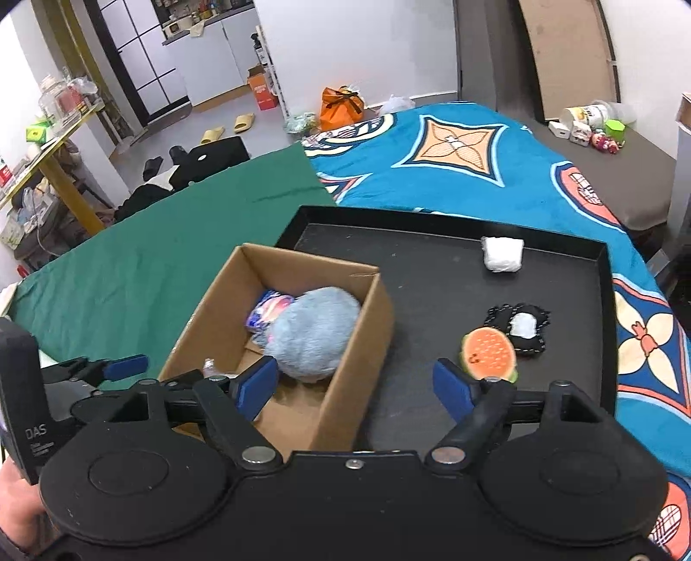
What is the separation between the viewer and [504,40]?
506mm

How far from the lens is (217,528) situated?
36 mm

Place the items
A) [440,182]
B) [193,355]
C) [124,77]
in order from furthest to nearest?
[124,77] → [440,182] → [193,355]

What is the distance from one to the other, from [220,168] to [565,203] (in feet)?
3.737

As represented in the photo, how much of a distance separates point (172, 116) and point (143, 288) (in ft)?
9.396

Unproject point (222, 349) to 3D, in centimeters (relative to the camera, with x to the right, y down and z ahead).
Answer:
(-13.5, 6.6, 30.4)

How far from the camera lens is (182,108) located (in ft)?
7.942

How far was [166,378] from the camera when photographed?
23.6 cm

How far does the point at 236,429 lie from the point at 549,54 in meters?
0.859

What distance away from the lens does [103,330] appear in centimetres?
43.3

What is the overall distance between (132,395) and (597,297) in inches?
16.12

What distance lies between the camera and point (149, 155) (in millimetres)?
2004

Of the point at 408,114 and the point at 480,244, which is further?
the point at 408,114

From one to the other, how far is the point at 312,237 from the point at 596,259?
0.378 m

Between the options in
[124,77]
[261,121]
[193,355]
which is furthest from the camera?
[124,77]

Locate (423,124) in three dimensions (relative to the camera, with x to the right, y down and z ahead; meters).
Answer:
(0.134, -0.313, 0.564)

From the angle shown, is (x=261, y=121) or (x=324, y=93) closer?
(x=324, y=93)

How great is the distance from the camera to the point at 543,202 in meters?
0.396

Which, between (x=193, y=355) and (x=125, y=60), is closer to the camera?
(x=193, y=355)

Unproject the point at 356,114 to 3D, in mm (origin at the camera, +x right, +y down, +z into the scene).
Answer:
(7, -743, 1263)

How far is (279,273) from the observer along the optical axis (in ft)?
1.052

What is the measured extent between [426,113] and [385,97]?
101.7 centimetres

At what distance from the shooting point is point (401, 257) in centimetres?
38.6
